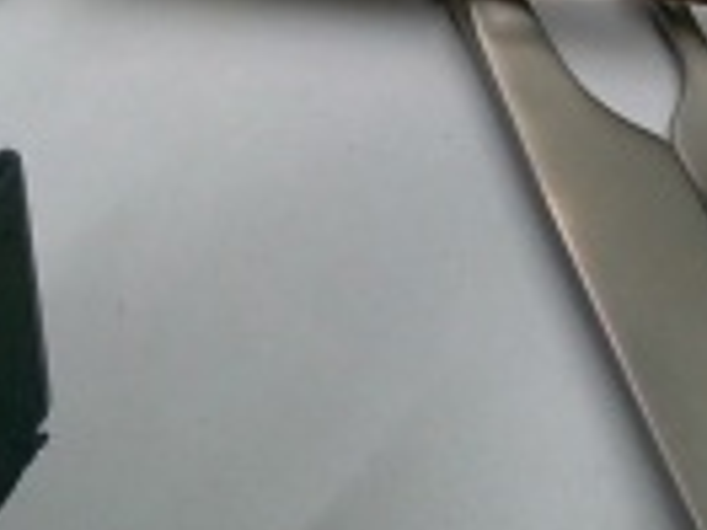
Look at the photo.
> how far away is point (661, 72) from point (532, 345)
In centimeters, please. Round it.
roughly 5 centimetres
> how far away is point (350, 436) from point (238, 302)
In centimeters, please. Round it.
roughly 2 centimetres
> how far away is point (254, 334) from point (152, 259)
In centimeters, please. Round it.
roughly 2 centimetres
> Who's farther from the camera here, point (661, 72) or point (350, 436)?
point (661, 72)
> How far does the camera sit from point (238, 302) (centimeters)? Round it.
roughly 15 centimetres
> What's the camera's distance to point (254, 334) (centimeters)? Round it.
roughly 15 centimetres
> How far from the camera would you say point (152, 259) is (centimeters)? Round it.
roughly 16 centimetres
